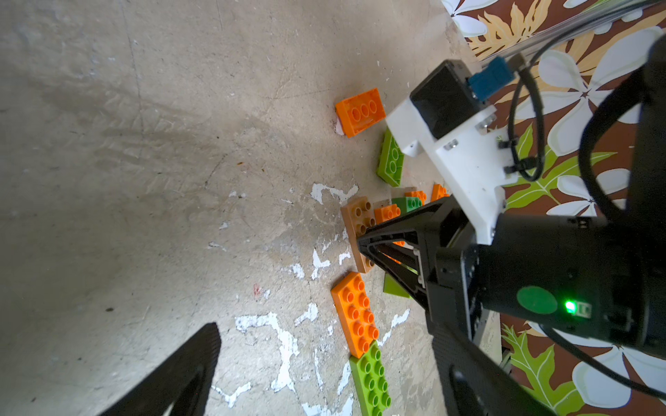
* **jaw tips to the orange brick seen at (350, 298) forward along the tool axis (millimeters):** 86
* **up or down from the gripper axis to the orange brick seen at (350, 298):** down
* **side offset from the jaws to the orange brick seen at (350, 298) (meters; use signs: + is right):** 0.018
